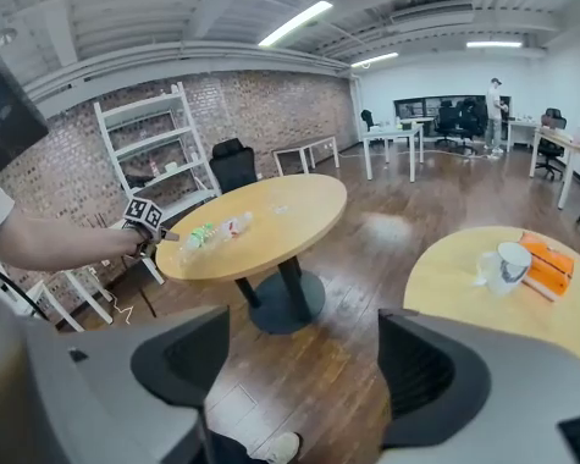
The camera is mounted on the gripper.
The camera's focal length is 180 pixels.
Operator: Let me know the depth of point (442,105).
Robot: 132.1 inches
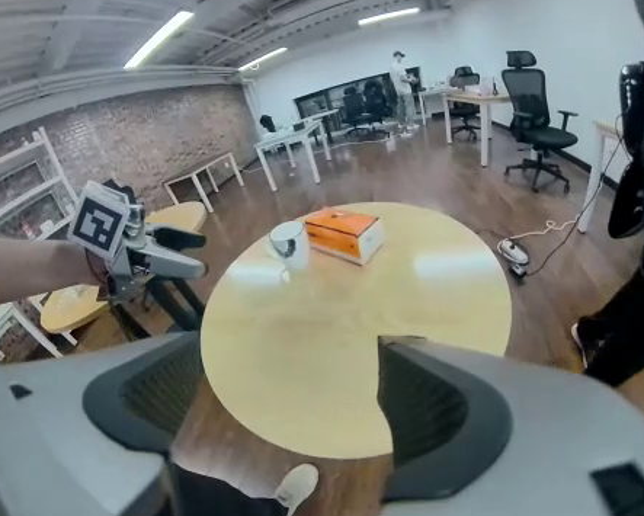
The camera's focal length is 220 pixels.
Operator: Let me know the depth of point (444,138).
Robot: 124.7 inches
